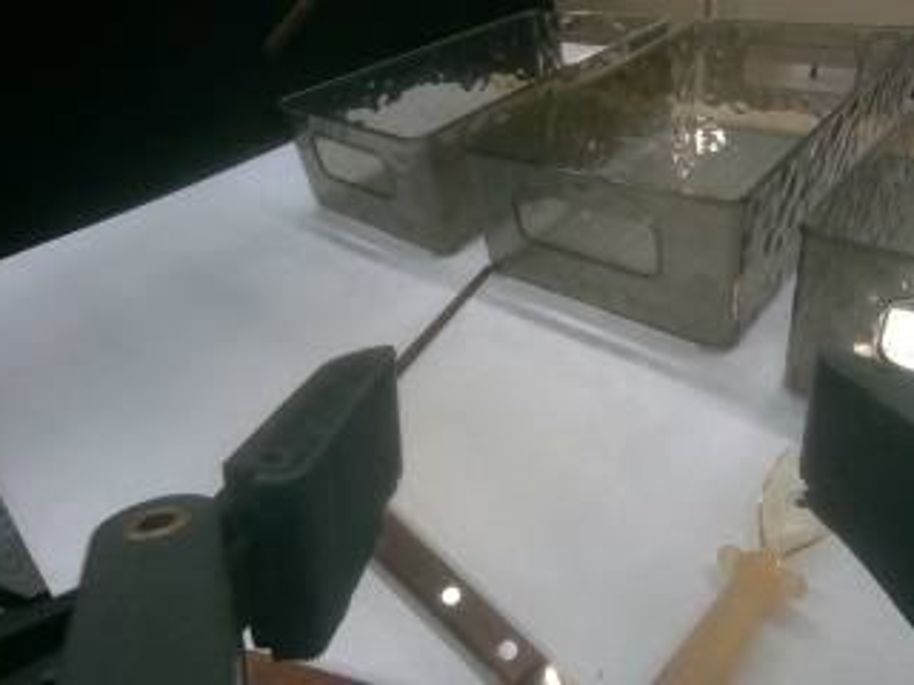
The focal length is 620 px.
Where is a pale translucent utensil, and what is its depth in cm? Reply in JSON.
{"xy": [706, 657], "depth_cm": 17.3}
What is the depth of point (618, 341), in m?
0.30
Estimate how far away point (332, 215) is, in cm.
45.0
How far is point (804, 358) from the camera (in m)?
0.25
